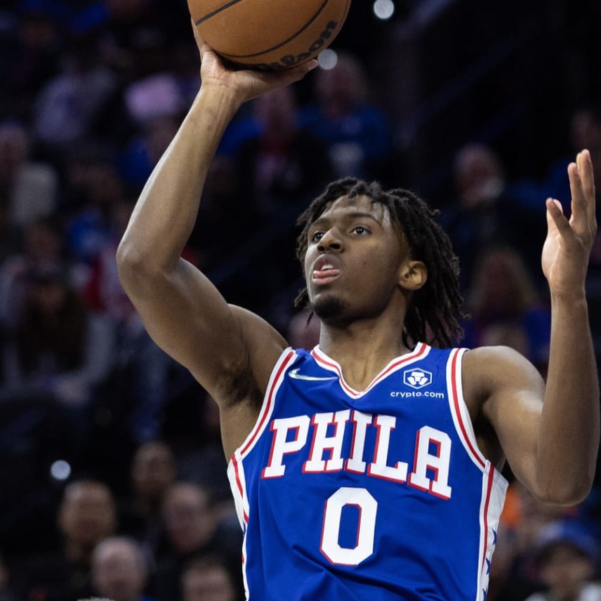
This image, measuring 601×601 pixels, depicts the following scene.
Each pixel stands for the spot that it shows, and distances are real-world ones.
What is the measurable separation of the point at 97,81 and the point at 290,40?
1684 cm

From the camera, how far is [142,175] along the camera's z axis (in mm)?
22716

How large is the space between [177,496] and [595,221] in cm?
963

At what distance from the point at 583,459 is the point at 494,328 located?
433 inches

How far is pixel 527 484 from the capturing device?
729 cm

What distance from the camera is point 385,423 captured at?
7.64m

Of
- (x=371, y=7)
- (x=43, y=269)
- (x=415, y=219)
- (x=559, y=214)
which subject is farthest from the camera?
(x=371, y=7)

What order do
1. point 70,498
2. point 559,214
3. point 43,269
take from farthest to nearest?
point 43,269, point 70,498, point 559,214

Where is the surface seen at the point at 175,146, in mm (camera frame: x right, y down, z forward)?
(-303, -374, 7851)

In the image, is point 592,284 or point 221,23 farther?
point 592,284

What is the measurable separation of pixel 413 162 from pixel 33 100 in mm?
4040

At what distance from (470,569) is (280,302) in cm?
1248

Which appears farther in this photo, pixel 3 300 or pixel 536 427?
pixel 3 300

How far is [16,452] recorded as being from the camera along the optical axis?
19.7 metres

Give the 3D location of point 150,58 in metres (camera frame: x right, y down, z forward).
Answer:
(-1.13, -1.82, 24.32)

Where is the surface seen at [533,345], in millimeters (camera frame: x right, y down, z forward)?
(1305, 253, 18081)

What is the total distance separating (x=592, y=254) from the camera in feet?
66.0

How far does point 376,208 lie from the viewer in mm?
8367

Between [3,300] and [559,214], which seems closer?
[559,214]

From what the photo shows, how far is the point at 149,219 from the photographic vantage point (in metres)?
7.67

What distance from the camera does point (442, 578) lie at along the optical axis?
7.38 meters

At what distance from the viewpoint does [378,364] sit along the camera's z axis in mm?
8040

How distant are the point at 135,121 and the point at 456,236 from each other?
4334 mm
